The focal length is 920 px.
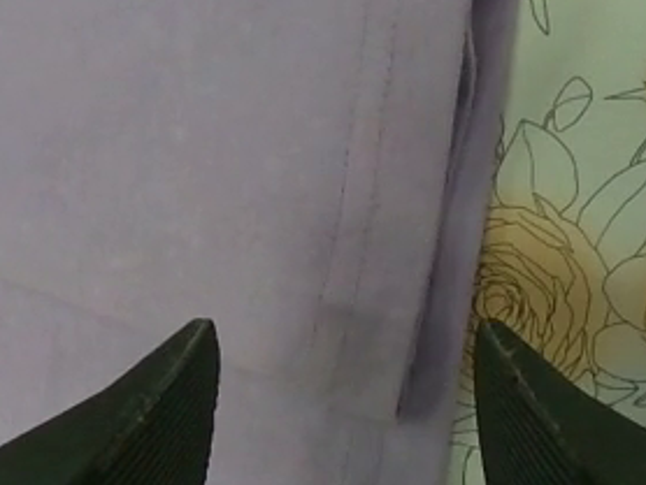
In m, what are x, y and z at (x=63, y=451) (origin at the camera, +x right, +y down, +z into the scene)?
(-0.026, 0.021, 0.092)

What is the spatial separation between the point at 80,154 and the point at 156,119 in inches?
0.82

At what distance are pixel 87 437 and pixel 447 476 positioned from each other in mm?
104

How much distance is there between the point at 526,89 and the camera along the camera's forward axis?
0.540 ft

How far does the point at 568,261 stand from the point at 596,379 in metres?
0.02

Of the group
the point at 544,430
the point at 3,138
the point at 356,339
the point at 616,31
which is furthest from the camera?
the point at 3,138

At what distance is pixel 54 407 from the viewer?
21.4 centimetres

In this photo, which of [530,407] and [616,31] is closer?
[530,407]

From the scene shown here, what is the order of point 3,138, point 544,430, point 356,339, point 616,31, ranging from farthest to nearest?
point 3,138 > point 356,339 > point 616,31 > point 544,430

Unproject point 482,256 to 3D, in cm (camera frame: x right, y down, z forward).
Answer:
(3.0, 0.3, 17.3)

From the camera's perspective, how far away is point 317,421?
0.625 feet

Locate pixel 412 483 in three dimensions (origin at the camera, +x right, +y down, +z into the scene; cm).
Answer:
(1.8, 4.9, 18.5)

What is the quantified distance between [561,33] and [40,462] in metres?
0.12

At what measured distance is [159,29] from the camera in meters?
0.19

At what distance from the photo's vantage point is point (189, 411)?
0.400 feet

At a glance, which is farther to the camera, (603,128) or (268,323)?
(268,323)

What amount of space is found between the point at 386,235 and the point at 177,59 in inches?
2.23

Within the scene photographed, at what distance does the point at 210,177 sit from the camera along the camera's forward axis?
190 millimetres

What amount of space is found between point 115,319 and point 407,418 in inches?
2.72

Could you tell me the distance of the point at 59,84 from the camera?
19.9 centimetres

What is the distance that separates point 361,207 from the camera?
0.18 metres

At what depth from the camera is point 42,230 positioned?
20.7cm

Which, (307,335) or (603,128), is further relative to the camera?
(307,335)
